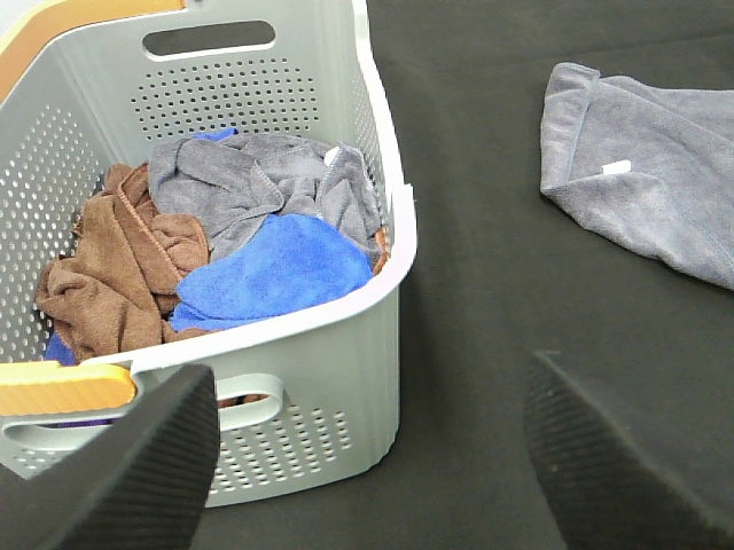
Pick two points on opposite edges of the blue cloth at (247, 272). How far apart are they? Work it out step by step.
Real size: about 13.7 cm
Opposite edges: (177, 293), (352, 243)
Size in pixels = sqrt((352 - 177)^2 + (293 - 243)^2) = 182 px
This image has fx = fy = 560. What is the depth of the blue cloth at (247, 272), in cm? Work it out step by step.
Depth = focal length * real size / size in pixels = 560 * 13.7 / 182 = 42.2 cm
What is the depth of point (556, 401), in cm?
10.3
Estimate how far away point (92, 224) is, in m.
0.449
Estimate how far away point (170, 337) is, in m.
0.401
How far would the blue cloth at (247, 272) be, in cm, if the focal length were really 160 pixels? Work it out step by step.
Depth = focal length * real size / size in pixels = 160 * 13.7 / 182 = 12.0 cm
